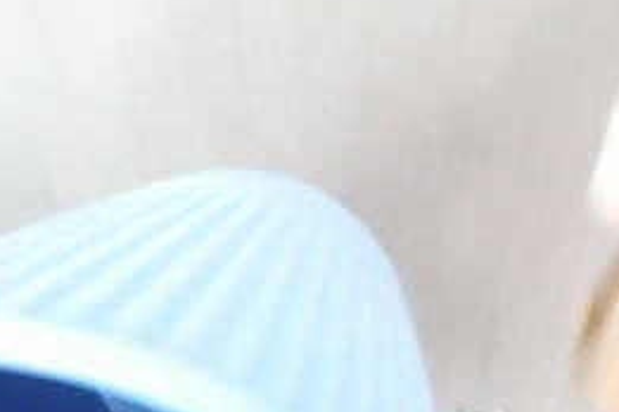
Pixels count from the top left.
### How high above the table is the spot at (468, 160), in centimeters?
0.0 cm

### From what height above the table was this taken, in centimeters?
37.9 cm

